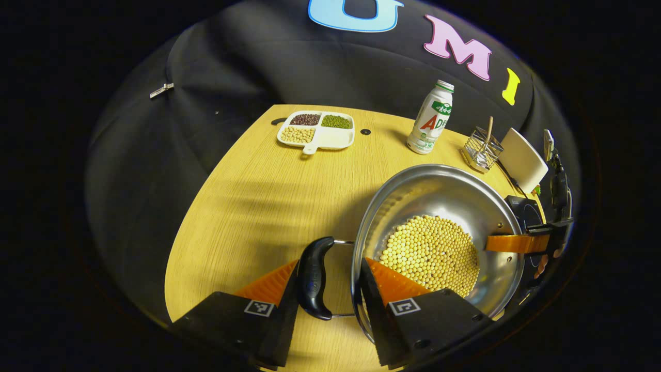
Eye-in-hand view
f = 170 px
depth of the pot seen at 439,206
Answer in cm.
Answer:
Its depth is about 21.0 centimetres.
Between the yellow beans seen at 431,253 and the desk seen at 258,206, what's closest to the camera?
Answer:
The yellow beans is closer.
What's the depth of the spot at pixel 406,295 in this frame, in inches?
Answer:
Depth: 2.8 inches.
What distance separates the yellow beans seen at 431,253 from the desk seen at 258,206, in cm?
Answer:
Approximately 25.5 centimetres.
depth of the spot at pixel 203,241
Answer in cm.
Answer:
Somewhere near 17.5 centimetres.
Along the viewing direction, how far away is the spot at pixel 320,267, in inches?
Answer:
I'd say 4.5 inches.
